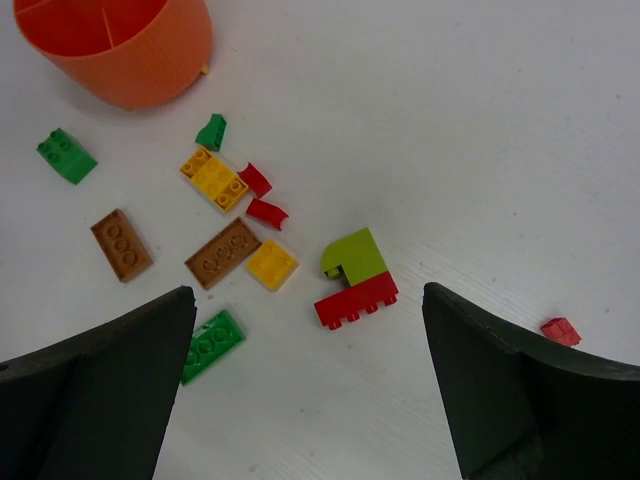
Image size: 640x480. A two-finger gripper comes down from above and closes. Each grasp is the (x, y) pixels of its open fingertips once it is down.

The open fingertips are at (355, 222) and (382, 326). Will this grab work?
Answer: Yes

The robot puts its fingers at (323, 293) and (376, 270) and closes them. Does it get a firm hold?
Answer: No

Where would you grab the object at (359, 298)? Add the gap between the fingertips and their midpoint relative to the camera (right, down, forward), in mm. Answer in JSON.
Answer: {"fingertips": [[303, 301], [396, 262]], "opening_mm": 84, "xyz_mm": [23, 32, 327]}

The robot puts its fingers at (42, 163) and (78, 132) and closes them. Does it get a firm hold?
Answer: Yes

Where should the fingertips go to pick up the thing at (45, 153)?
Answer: [[49, 176], [89, 138]]

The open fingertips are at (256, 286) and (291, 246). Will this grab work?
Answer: Yes

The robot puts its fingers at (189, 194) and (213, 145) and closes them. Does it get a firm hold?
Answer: Yes

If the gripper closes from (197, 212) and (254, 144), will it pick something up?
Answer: Yes

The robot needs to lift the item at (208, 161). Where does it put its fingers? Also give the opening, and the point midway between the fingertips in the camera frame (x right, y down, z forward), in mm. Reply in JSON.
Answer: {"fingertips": [[200, 205], [253, 150]], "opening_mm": 71, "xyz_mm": [-88, -60, 365]}

